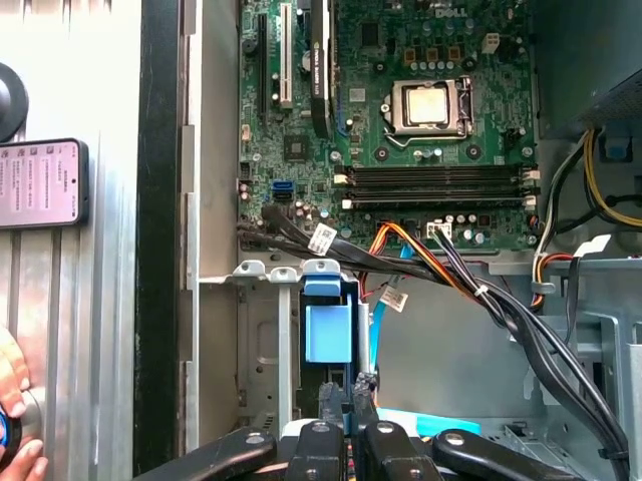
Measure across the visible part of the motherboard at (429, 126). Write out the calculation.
Real span ≈ 24.3 cm
Edges: (240, 126), (533, 126)
Apparent span = 533 - 240 = 293 px
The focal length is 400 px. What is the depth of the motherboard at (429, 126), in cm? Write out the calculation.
Depth = focal length · real span / apparent span = 400 · 24.3 / 293 = 33.2 cm
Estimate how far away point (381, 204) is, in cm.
30.6
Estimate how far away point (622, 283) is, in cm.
22.4
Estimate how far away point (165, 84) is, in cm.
17.8
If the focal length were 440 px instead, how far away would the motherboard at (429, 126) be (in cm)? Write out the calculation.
Depth = focal length · real span / apparent span = 440 · 24.3 / 293 = 36.5 cm
